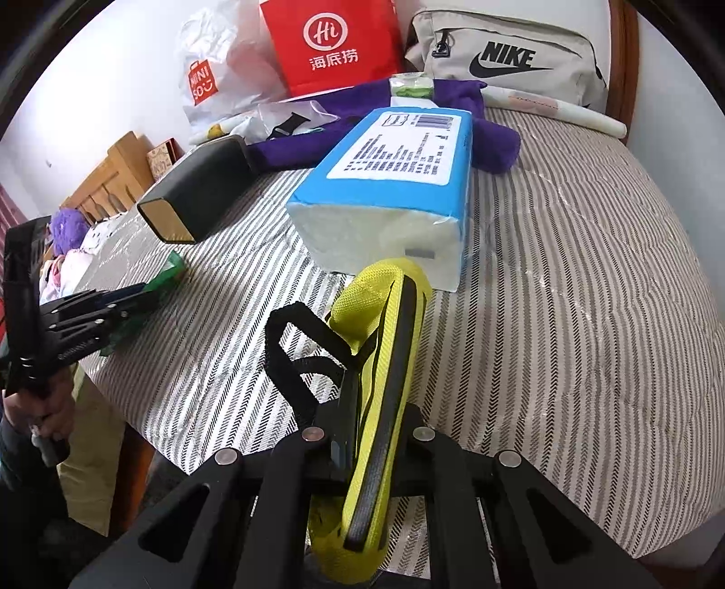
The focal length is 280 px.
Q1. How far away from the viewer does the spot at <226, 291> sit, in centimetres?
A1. 19.0 centimetres.

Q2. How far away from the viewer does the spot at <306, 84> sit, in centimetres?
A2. 41.7 centimetres.

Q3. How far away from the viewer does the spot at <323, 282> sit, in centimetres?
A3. 17.7 centimetres.

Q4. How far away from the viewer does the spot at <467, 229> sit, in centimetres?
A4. 18.2 centimetres.

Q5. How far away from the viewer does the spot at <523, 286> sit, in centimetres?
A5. 15.0 centimetres.

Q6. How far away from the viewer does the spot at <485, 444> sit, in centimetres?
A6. 11.0 centimetres.

